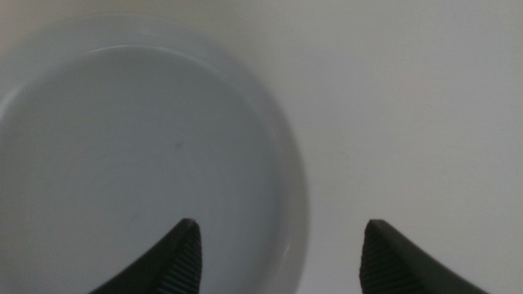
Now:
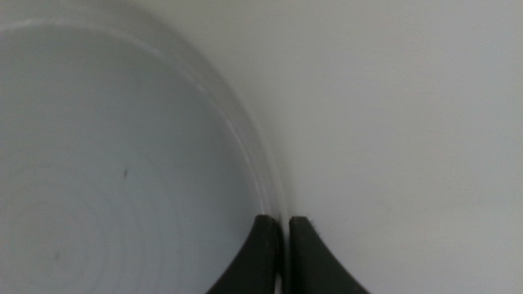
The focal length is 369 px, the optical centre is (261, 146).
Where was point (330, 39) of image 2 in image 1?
[292, 50]
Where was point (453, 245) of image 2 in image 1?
[386, 187]
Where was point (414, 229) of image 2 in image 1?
[359, 178]
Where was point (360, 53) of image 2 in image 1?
[314, 58]
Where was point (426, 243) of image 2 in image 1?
[368, 187]
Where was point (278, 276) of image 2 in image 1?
on the gripper
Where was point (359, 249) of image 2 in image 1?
[323, 196]
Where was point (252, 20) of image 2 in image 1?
[236, 38]
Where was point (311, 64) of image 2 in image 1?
[281, 67]
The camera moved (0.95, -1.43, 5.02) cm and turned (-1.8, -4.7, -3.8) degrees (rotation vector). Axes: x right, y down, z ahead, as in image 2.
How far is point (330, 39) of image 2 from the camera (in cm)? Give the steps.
Same point in image 1: (292, 50)
Lens distortion: small
With the camera's turn undone = (292, 50) rotated by (1.8, 4.7, 3.8) degrees = (330, 40)
Parallax in y = 40 - 39 = 1 px, too small to triangulate
Estimated depth: about 12.7 cm
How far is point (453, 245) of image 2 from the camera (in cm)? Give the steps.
Same point in image 1: (386, 187)
Lens distortion: small
With the camera's turn undone = (386, 187) rotated by (1.8, 4.7, 3.8) degrees = (418, 186)
Parallax in y = 186 - 245 = -59 px
Pixels from centre = 186 - 146 = 40 px
Depth = (focal length * move down - pixels from centre * move ahead) / parallax = (369 * (-1.43) - 40 * 5.02) / (-59) = (-527.67 - 200.8) / (-59) = -728.47 / (-59) = 12.3 cm
